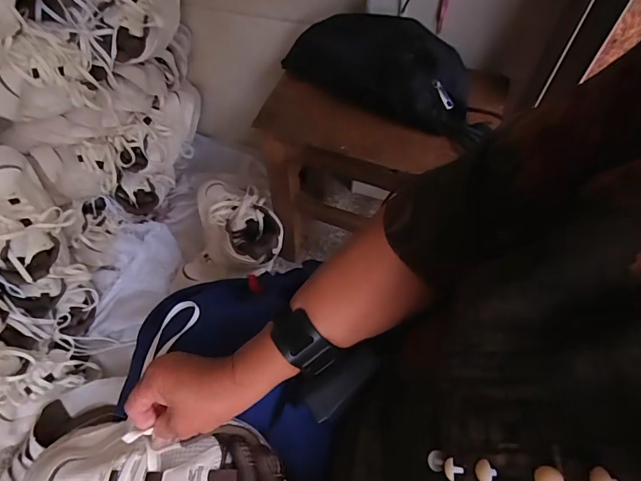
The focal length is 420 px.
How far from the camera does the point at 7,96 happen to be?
0.58 m

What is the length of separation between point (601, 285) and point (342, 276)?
0.19 meters

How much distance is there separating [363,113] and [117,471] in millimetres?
514

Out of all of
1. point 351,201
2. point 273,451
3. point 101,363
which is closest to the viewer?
point 273,451

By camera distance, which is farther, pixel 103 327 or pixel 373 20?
pixel 103 327

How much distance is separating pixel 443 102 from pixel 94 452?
57.0 cm

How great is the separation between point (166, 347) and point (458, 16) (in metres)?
0.57

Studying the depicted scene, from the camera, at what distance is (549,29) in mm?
595

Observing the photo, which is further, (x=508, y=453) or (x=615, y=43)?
(x=615, y=43)

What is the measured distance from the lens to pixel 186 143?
0.91 meters

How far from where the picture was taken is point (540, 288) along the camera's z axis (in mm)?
201

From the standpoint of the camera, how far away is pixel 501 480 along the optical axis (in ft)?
0.67

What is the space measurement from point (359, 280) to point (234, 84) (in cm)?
79.7

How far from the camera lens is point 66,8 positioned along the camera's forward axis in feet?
2.11

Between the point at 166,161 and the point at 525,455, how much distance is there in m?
0.85

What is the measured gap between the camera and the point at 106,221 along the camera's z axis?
92.5 cm

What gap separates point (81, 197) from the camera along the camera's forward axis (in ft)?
2.60

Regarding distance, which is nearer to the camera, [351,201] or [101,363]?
[101,363]

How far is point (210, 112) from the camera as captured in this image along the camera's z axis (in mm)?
1085

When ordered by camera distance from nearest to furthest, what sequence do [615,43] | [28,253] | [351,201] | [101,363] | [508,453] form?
[508,453], [615,43], [28,253], [101,363], [351,201]

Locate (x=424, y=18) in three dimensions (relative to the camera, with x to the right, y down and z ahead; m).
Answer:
(0.155, -0.333, 0.645)

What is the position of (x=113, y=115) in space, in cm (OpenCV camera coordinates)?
(-38.8, -23.5, 76.2)

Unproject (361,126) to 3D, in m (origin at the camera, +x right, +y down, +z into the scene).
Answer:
(0.057, -0.160, 0.595)
